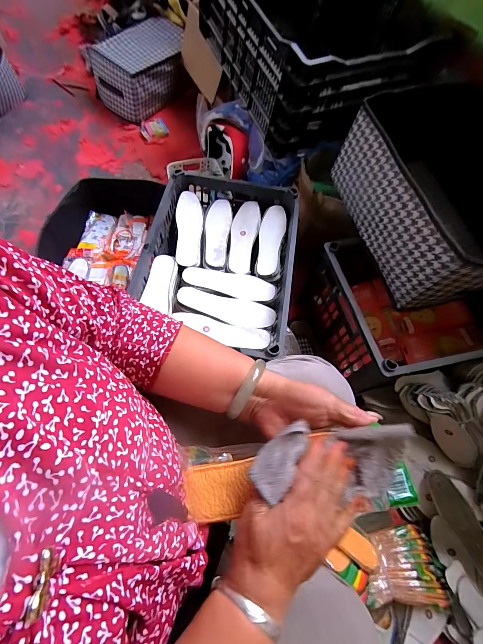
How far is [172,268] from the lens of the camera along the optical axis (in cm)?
73.4

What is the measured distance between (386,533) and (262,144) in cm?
106.9

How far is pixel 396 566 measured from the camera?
64.0 centimetres

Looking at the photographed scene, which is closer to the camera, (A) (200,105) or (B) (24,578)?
(B) (24,578)

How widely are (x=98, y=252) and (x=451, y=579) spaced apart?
3.910ft

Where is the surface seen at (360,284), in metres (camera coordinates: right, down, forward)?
(0.346, -0.108, 0.954)

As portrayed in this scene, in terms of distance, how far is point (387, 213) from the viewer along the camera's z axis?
66.0 cm

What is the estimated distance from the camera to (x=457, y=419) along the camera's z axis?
674 mm

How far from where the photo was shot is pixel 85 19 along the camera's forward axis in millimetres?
1726

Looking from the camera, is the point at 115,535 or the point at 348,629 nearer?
the point at 115,535

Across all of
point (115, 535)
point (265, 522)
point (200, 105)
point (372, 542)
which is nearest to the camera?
point (115, 535)

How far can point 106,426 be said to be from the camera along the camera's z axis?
0.678ft

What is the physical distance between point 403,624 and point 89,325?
861 millimetres

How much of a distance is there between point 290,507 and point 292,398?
0.323ft

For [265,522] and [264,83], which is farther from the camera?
[264,83]

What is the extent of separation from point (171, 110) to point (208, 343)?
146.8cm

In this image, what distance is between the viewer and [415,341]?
35.91 inches

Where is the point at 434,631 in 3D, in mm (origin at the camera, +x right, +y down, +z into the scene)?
(390, 640, 637)

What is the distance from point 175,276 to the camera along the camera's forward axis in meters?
0.74

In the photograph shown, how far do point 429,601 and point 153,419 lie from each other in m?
0.71

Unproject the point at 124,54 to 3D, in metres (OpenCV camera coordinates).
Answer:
(-0.504, -1.117, 1.268)

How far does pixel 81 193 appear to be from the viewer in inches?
34.50

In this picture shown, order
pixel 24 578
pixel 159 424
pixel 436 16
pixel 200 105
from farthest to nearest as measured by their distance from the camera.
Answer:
pixel 200 105, pixel 436 16, pixel 159 424, pixel 24 578
